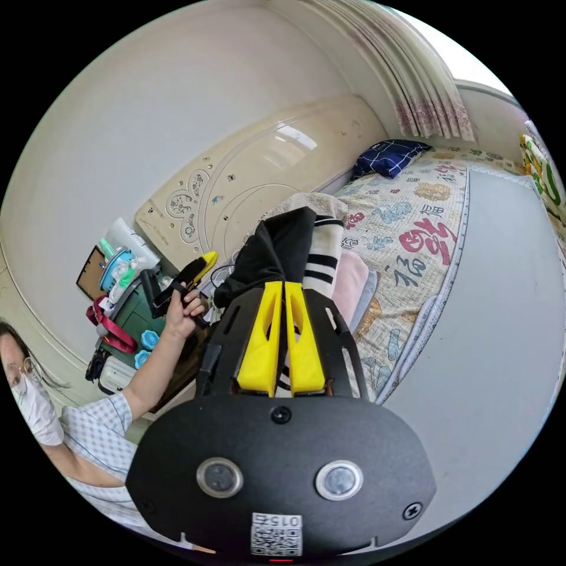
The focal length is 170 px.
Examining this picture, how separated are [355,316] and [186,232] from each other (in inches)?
35.61

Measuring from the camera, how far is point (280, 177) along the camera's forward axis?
86.9cm

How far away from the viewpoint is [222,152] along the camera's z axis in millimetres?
733

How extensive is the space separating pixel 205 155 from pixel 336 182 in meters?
0.84

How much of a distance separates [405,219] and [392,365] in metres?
0.48

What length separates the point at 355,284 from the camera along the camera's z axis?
1.048 feet

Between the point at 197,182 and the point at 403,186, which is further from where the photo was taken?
the point at 197,182

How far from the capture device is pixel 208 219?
0.82 meters

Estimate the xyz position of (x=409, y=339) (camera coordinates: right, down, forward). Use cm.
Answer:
(25.4, 10.4, 26.2)

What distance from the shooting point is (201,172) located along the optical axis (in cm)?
73.8

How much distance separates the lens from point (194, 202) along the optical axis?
77.4 centimetres

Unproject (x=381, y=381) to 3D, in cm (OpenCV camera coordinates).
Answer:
(18.5, 17.3, 24.3)

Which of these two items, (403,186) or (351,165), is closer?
(403,186)

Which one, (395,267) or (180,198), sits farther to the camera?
(180,198)

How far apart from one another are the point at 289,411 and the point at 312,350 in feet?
0.10

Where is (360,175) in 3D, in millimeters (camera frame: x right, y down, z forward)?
(534, -741, 899)

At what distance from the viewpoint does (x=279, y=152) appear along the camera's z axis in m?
0.82

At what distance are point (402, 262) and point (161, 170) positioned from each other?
1.21 meters

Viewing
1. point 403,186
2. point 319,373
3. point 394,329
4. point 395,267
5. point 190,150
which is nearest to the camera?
point 319,373

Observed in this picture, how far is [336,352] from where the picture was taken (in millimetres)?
69

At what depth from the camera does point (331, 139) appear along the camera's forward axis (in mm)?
876

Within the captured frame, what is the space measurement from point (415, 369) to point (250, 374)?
0.31 metres

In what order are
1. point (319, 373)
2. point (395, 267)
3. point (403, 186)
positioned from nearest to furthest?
point (319, 373), point (395, 267), point (403, 186)
